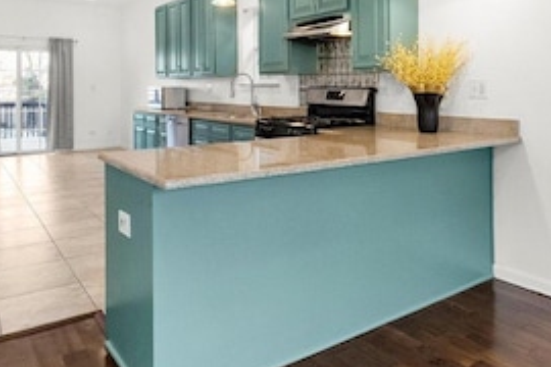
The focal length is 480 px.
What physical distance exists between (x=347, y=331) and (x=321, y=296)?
281 millimetres

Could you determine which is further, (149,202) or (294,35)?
(294,35)

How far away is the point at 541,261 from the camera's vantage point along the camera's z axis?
117 inches

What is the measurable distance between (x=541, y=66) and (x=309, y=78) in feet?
7.44

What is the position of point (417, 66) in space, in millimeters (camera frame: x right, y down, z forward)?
(945, -811, 3113)

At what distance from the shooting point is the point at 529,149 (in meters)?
2.90

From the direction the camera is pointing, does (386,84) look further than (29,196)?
No

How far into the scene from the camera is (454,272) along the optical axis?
3.00 metres

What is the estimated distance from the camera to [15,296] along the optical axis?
2.91 metres

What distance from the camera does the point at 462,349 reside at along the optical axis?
243 cm

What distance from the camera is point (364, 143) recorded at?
8.36ft

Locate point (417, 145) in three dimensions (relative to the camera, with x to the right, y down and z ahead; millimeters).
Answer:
(726, -223, 2477)

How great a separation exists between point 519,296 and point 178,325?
2.06 meters

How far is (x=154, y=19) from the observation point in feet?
25.0

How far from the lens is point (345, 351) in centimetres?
241

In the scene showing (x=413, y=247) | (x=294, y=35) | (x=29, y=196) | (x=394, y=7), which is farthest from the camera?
(x=29, y=196)

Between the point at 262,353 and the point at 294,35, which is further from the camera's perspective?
the point at 294,35

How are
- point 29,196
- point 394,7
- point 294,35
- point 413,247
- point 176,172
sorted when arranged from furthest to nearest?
1. point 29,196
2. point 294,35
3. point 394,7
4. point 413,247
5. point 176,172

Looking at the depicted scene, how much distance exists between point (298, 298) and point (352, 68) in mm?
2097

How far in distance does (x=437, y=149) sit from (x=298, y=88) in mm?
2582

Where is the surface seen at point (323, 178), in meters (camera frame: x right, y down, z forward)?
(0.22, -0.05, 2.24)

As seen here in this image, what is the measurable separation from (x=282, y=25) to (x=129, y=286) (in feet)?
9.64

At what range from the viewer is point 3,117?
8.29 m
